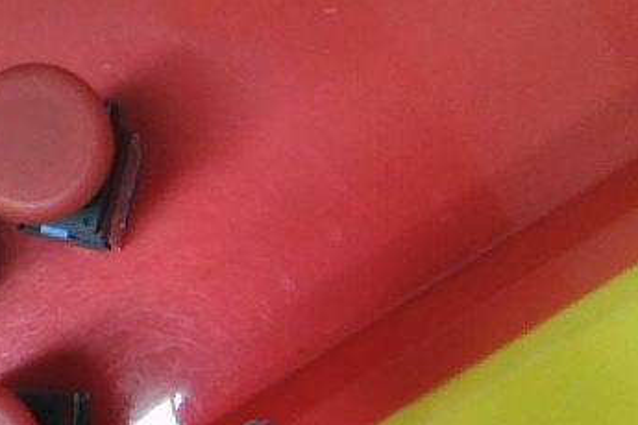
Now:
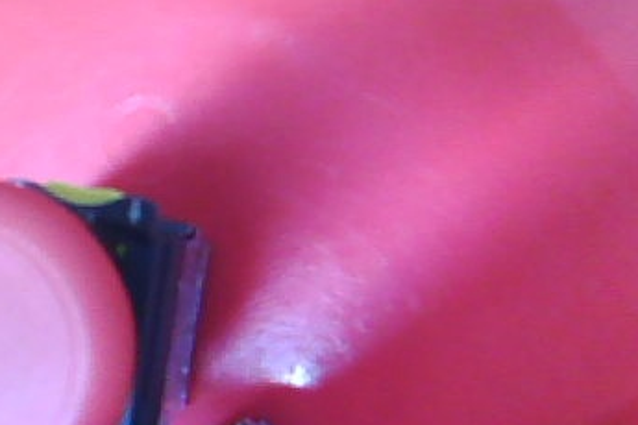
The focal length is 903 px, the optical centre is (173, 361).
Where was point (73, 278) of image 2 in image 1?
[88, 108]
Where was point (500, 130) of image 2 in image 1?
[303, 101]
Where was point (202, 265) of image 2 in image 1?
[136, 160]
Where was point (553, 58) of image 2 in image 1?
[332, 65]
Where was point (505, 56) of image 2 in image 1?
[308, 62]
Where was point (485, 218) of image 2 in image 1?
[293, 149]
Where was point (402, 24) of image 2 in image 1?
[254, 40]
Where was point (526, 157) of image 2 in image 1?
[316, 117]
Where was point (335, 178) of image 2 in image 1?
[214, 121]
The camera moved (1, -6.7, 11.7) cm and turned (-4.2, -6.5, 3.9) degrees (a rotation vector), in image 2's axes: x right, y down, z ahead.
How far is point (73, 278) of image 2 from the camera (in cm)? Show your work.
In image 1: (88, 108)
Lens distortion: small
Corrected for the turn = (88, 108) rotated by (4.2, 6.5, -3.9) degrees = (170, 40)
Disparity in y = 40 − 278 = -238 px
Pixels from centre = 40 − 361 = -321 px
Depth = (focal length × move down − pixels from centre × move ahead) / disparity = (903 × (-6.7) − (-321) × 11.7) / (-238) = (-6050.1 − (-3755.7)) / (-238) = -2294.4 / (-238) = 9.6 cm
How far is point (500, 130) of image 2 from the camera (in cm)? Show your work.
In image 1: (303, 101)
Lens distortion: small
Corrected for the turn = (303, 101) rotated by (4.2, 6.5, -3.9) degrees = (393, 9)
Disparity in y = 9 − 130 = -121 px
Pixels from centre = 9 − 361 = -352 px
Depth = (focal length × move down − pixels from centre × move ahead) / disparity = (903 × (-6.7) − (-352) × 11.7) / (-121) = (-6050.1 − (-4118.4)) / (-121) = -1931.7 / (-121) = 16.0 cm
